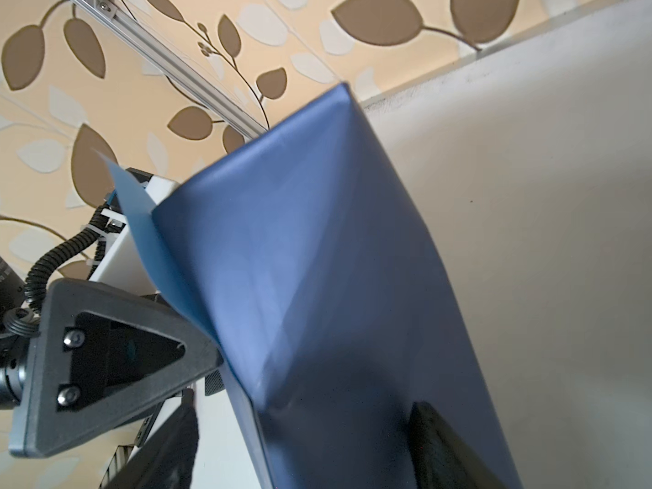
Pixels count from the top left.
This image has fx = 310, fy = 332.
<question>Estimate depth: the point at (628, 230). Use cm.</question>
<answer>20.1</answer>
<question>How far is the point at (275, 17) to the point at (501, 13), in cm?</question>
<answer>28.8</answer>
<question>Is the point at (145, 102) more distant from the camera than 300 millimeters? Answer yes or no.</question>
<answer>yes</answer>
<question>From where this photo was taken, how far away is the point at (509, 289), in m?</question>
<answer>0.231</answer>
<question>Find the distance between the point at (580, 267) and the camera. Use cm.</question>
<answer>20.9</answer>
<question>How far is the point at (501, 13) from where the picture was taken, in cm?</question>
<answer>32.8</answer>
